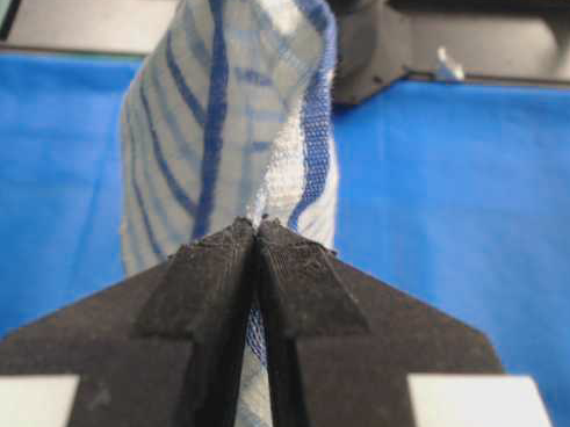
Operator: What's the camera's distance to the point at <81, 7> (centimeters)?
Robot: 87.6 centimeters or so.
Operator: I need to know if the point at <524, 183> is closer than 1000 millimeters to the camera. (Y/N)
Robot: Y
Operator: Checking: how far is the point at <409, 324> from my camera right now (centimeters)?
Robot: Its depth is about 9.7 centimeters.
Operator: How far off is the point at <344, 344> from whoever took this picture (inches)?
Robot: About 3.6 inches from the camera.
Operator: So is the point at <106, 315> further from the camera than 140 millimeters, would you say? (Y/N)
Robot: N
